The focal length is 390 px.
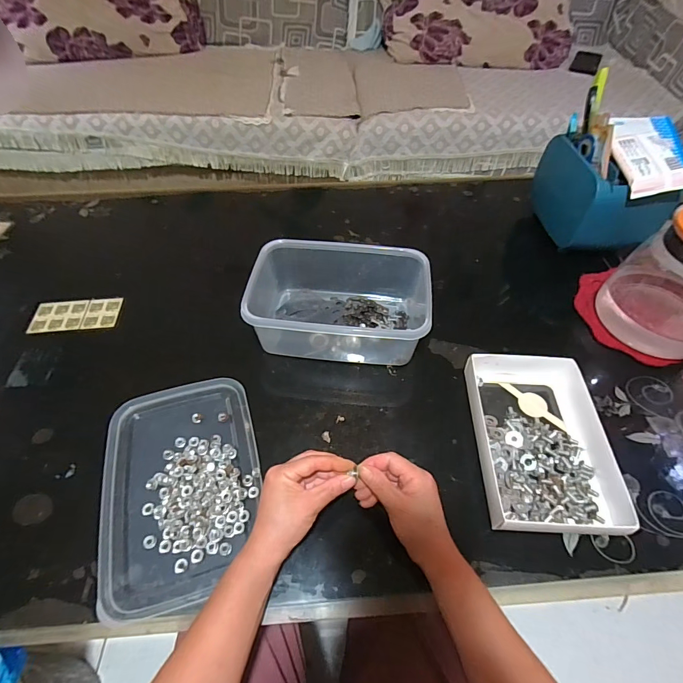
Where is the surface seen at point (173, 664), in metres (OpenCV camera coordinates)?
(-0.132, 0.253, 0.302)

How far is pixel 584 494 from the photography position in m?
0.425

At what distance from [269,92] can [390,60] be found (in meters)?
0.479

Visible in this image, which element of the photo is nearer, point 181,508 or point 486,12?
point 181,508

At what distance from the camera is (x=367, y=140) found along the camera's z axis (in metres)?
1.150

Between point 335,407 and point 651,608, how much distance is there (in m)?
0.754

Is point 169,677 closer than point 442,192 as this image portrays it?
Yes

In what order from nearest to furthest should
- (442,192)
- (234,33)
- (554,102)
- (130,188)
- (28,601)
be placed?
(28,601)
(442,192)
(554,102)
(130,188)
(234,33)

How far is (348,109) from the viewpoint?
1164mm

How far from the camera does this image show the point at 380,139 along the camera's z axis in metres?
1.146

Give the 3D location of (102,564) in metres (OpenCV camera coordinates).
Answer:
(-0.238, 0.222, 0.382)

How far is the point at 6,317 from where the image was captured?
58.9 centimetres

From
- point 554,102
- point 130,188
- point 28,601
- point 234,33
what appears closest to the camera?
point 28,601

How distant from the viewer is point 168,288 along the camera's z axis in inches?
24.67

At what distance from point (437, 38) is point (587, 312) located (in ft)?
3.791

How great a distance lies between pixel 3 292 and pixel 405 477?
2.263ft

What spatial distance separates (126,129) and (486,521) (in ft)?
4.288

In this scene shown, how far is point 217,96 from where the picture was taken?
1.173 meters

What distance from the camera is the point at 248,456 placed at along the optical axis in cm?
45.4

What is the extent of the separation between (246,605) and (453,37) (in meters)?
1.598

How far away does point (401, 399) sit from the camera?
0.507 meters

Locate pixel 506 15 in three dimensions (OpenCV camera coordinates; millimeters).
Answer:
(528, -1047, 1236)

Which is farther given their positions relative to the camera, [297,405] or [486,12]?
[486,12]
